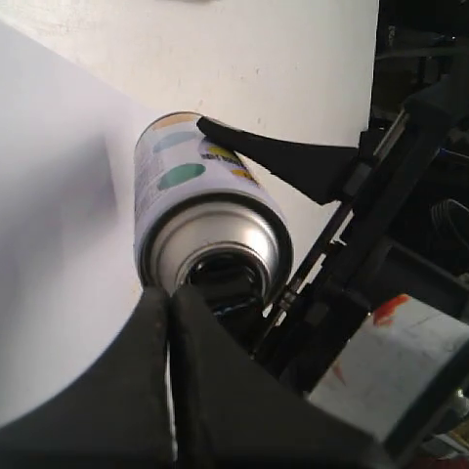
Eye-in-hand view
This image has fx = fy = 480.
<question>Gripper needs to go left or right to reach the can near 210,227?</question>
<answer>Right.</answer>
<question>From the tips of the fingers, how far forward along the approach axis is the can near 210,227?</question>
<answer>1.6 inches.</answer>
